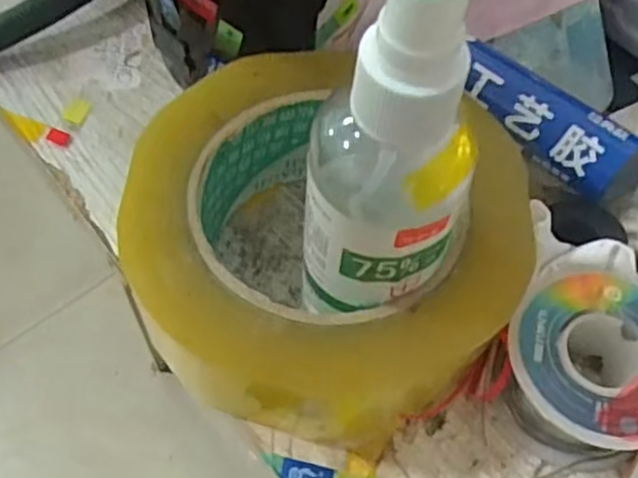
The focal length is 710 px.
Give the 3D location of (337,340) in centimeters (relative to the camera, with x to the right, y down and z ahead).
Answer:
(0.5, 2.7, 19.0)

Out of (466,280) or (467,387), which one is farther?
(467,387)

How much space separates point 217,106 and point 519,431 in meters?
0.14

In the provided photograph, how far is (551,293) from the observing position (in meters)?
0.22

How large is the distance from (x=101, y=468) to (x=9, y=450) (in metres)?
0.12

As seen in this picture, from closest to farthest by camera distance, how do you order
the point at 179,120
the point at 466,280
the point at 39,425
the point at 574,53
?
the point at 466,280 < the point at 179,120 < the point at 574,53 < the point at 39,425

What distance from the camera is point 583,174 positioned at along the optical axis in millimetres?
233

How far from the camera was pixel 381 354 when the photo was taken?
194 millimetres

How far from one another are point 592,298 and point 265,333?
101 millimetres

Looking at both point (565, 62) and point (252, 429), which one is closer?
point (252, 429)

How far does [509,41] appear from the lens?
27.1 centimetres

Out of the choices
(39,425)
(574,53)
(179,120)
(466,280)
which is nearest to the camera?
(466,280)

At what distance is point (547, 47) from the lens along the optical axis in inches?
10.53

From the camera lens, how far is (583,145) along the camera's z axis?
230 mm

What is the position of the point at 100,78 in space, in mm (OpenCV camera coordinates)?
(-91, -67, 293)

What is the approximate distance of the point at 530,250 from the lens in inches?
8.22

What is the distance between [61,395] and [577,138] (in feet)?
2.90

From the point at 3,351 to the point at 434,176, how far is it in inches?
38.84

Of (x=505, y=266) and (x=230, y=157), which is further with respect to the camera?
(x=230, y=157)

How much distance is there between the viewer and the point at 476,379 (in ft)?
0.76

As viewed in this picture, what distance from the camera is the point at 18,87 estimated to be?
0.29 metres

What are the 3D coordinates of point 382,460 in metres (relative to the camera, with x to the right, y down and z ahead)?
(0.019, 0.068, 0.219)

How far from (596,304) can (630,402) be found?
3.0cm
